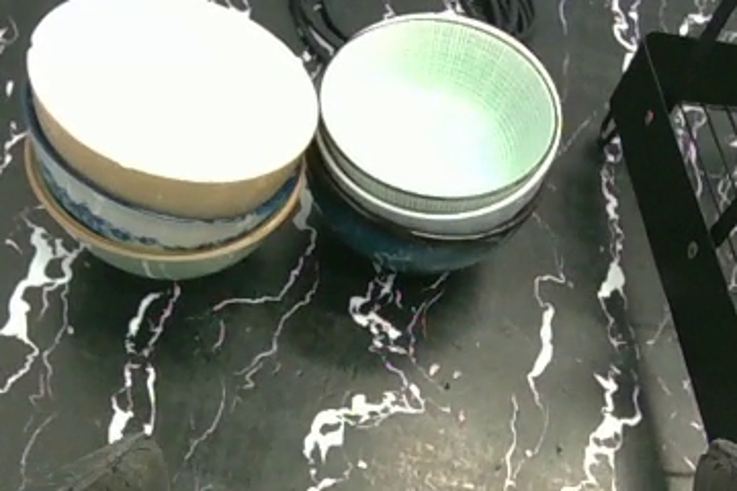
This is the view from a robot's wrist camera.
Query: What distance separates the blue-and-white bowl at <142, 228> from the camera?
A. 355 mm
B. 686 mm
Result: A
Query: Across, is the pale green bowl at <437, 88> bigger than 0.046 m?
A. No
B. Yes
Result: B
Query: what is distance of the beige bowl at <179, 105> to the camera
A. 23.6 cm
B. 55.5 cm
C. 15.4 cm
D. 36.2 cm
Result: D
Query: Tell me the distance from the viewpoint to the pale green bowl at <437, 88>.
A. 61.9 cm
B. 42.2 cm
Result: B
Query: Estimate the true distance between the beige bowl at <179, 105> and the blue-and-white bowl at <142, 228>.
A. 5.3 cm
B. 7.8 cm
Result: A
